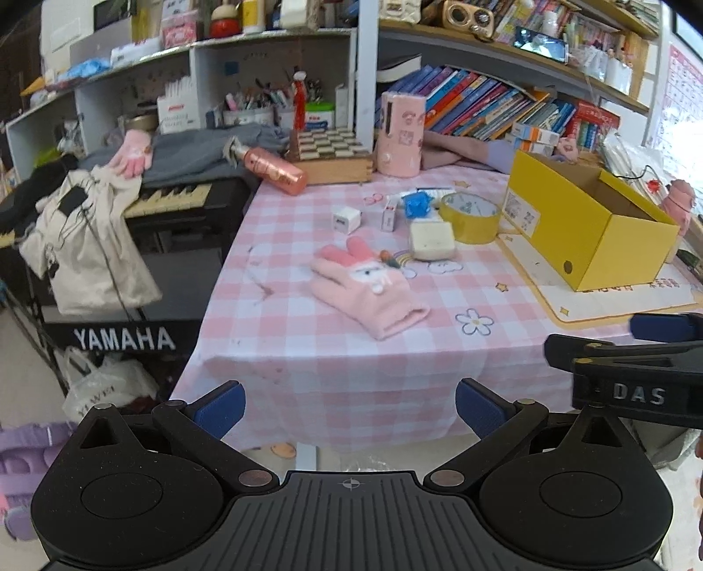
Next, the distance between pixel 184,539 and pixel 248,30. (Unit: inches) Number only.
33.6
What's the z-distance of pixel 242,190 from the camera? (Unit: inches) Number only.
20.2
Judge whether pixel 184,539 lies more than 4 inches away from the camera.
no
Along the viewing direction, how far away is pixel 447,141? (Unit: inches) Number only.
26.0
Please tell me the depth of pixel 178,159 as seen from the camera. (Unit: inches) Number only.
20.9
